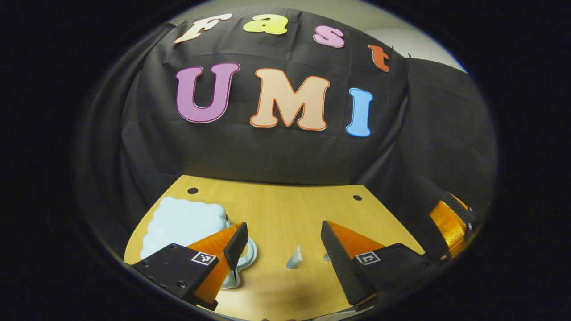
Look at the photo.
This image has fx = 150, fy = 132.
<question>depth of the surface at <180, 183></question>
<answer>~57.2 centimetres</answer>
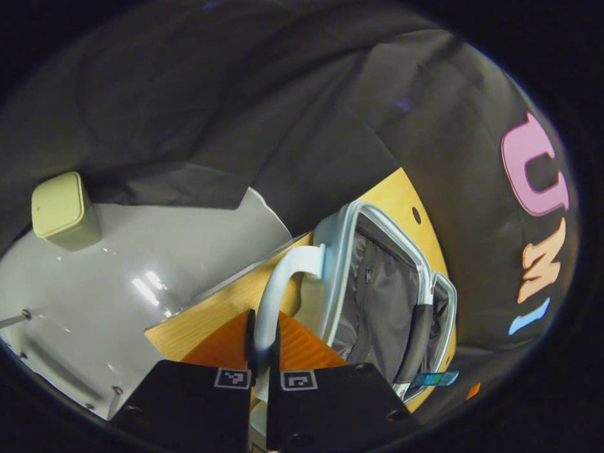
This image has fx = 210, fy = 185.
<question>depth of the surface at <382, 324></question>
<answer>~20.8 centimetres</answer>
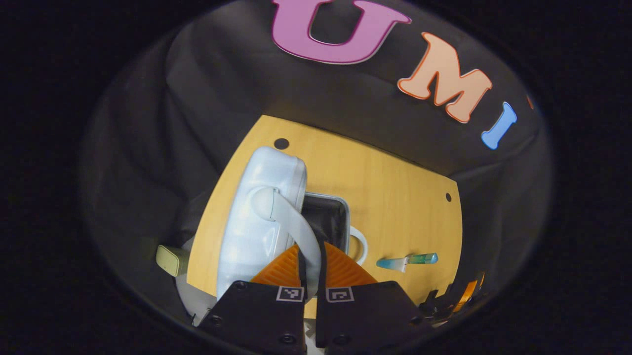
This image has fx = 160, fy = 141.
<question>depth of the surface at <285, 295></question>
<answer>~6.1 centimetres</answer>
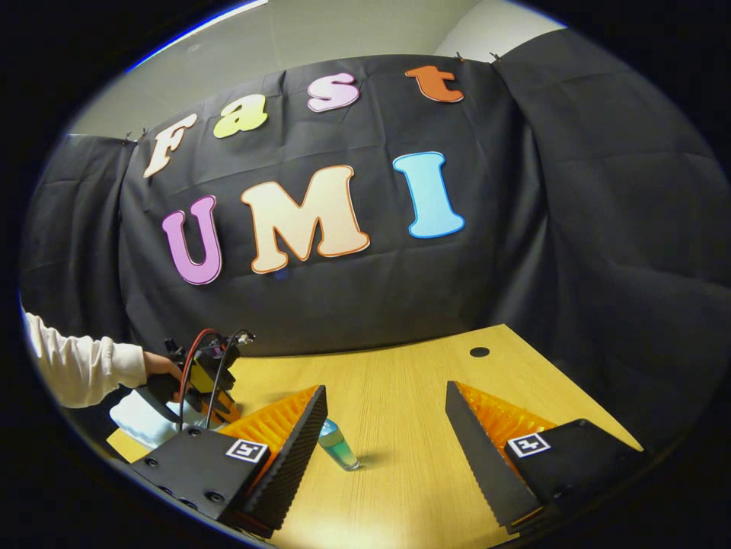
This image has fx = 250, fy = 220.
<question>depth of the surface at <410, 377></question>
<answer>~54.7 centimetres</answer>
